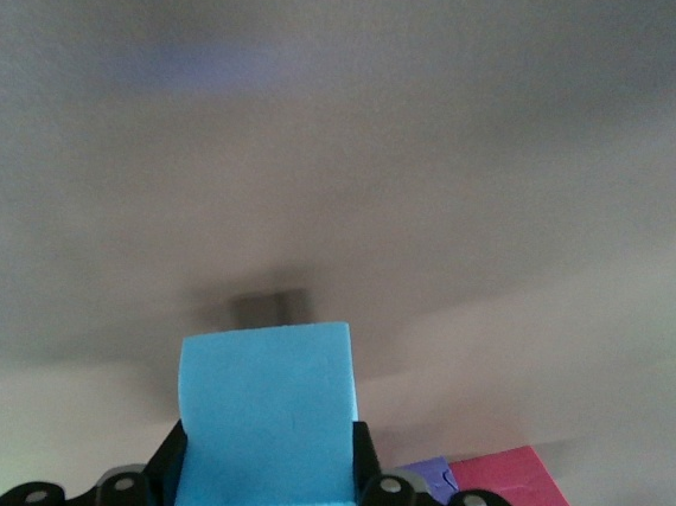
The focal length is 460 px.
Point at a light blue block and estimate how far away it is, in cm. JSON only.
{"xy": [266, 394], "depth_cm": 14.2}
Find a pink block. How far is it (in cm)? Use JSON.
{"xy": [516, 474], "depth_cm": 30.1}
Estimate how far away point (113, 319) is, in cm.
18.2
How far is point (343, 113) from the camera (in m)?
0.14
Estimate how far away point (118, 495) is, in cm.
10.9
